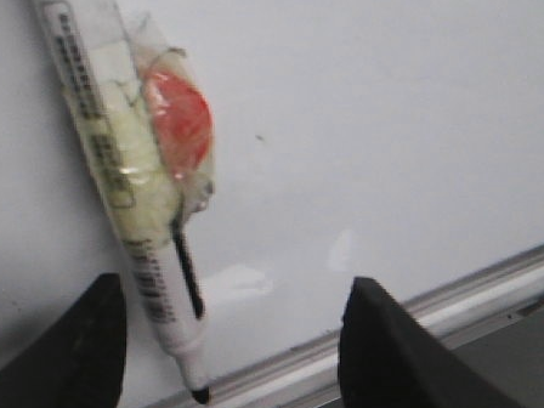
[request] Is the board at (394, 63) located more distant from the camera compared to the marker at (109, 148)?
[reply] Yep
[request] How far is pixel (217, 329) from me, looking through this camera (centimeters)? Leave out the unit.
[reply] 18.1
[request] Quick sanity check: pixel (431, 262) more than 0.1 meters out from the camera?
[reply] Yep
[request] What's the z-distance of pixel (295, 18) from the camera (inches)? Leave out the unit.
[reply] 6.0
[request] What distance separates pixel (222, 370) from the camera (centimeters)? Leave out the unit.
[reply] 18.8
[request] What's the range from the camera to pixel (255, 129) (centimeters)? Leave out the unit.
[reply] 16.0
